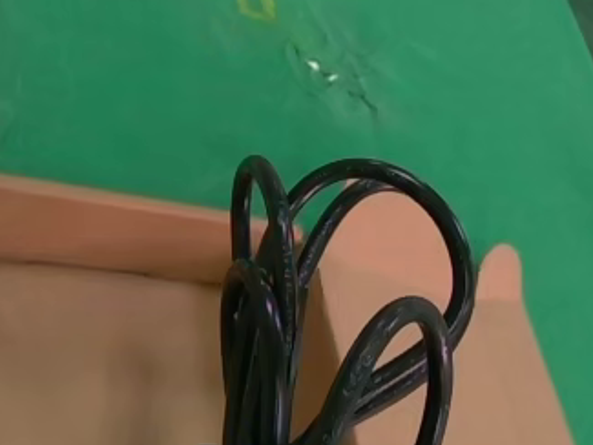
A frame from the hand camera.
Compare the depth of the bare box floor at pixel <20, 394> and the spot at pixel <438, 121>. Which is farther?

spot at pixel <438, 121>

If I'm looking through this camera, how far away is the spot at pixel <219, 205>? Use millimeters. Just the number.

392

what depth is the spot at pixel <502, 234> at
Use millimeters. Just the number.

540

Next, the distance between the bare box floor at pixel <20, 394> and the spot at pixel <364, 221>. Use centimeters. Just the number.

19.1

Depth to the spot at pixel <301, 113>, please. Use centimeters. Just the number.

46.9

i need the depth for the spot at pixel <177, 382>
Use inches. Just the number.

12.7

